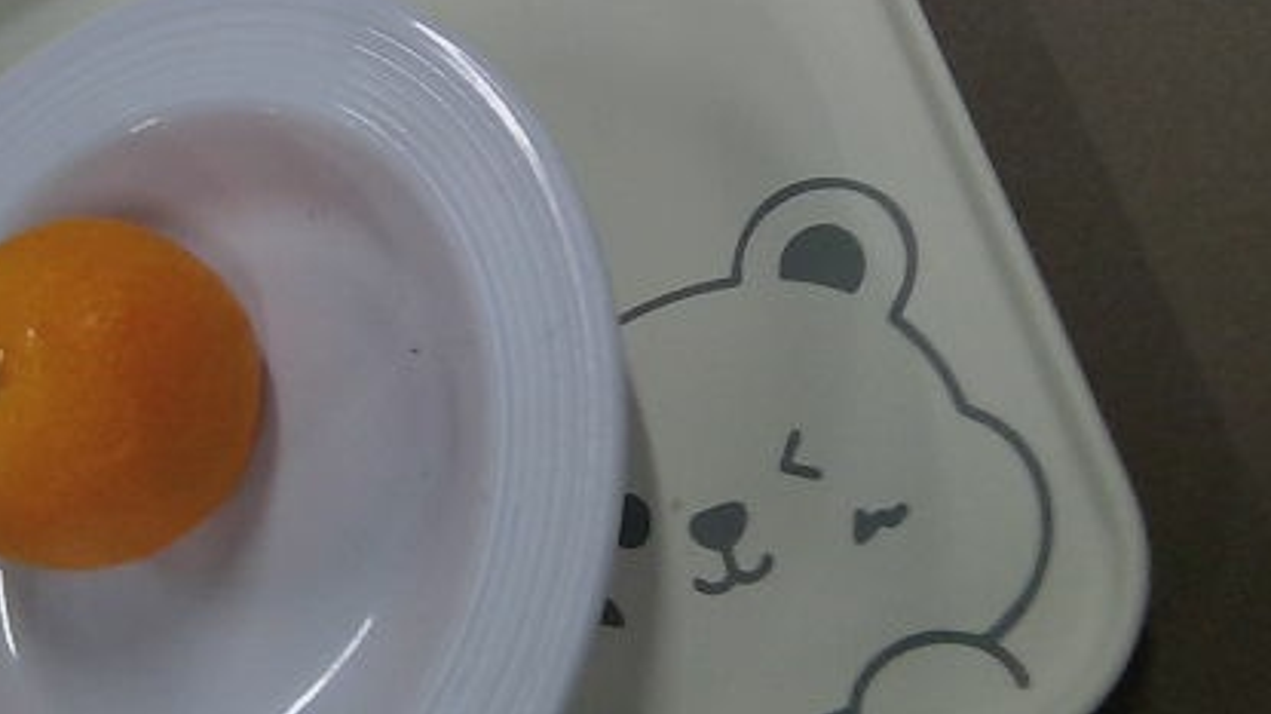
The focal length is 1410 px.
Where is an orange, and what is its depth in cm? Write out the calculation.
Position in the image: (81, 393)
Opposite edges: (84, 219), (84, 565)
Size in the image = 565 - 219 = 346 px
True size ≈ 6.6 cm
Distance from the camera = focal length · true size / size in the image = 1410 · 6.6 / 346 = 26.9 cm
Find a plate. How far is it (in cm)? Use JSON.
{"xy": [292, 712], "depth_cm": 29.0}
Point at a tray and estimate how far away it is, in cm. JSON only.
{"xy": [877, 589], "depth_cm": 25.3}
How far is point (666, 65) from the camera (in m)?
0.307
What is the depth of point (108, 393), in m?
0.258
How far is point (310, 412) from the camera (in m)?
0.310
